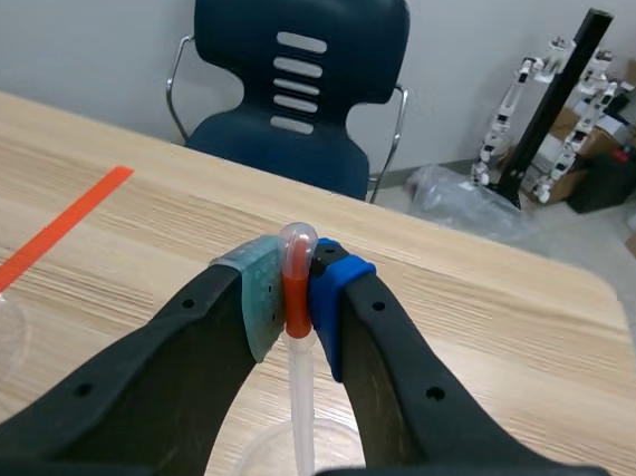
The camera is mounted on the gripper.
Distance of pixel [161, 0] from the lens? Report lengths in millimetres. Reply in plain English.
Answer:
The z-distance from the camera to pixel [161, 0] is 962 millimetres.
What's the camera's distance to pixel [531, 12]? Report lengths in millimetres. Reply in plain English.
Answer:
In camera coordinates, pixel [531, 12] has a depth of 1303 millimetres.
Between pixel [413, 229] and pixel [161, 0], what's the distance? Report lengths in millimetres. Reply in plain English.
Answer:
Taking depth into account, pixel [413, 229] and pixel [161, 0] are 836 millimetres apart.
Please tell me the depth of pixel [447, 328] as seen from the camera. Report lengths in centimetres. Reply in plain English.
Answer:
From where the picture was taken, pixel [447, 328] is about 37.9 centimetres away.
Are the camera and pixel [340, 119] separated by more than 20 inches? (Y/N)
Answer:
Y.
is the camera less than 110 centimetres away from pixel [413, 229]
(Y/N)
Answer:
Y.
